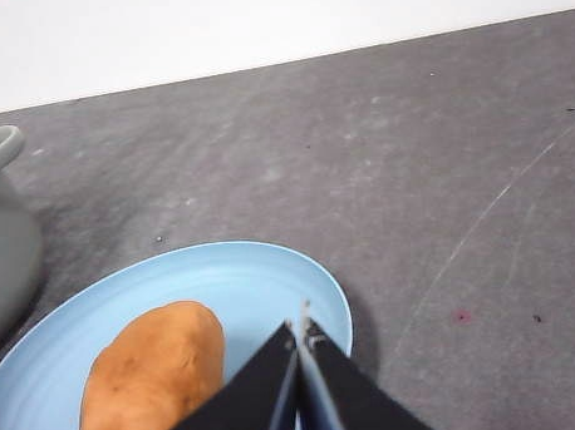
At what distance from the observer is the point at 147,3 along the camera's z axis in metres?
0.78

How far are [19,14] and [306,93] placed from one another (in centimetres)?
46.2

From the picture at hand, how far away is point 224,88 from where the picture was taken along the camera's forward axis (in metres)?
0.75

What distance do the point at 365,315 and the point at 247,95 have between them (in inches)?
17.43

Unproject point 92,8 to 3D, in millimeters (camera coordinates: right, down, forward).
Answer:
(-270, -287, 800)

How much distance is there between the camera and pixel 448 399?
0.840 ft

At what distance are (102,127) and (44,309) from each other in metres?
0.38

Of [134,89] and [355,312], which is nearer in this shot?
[355,312]

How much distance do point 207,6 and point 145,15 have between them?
0.305ft

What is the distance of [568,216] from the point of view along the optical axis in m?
0.34

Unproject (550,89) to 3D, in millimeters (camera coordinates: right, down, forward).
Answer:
(233, -111, 502)

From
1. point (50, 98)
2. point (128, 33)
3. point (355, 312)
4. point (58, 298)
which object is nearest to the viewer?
point (355, 312)

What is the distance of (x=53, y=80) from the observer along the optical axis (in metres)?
0.88

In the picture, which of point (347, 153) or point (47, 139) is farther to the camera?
point (47, 139)

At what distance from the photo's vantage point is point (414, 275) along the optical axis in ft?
1.10

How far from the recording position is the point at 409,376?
0.27 metres

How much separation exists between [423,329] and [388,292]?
37mm

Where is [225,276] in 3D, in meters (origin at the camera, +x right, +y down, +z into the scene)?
(-0.040, 0.040, 0.365)

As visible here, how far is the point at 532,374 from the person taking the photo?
25.6cm

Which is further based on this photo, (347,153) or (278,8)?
(278,8)

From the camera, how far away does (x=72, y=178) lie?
1.987 ft

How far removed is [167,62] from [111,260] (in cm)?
46.3

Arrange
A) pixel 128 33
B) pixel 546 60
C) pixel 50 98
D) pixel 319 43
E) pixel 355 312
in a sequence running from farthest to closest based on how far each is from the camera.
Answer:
1. pixel 50 98
2. pixel 128 33
3. pixel 319 43
4. pixel 546 60
5. pixel 355 312
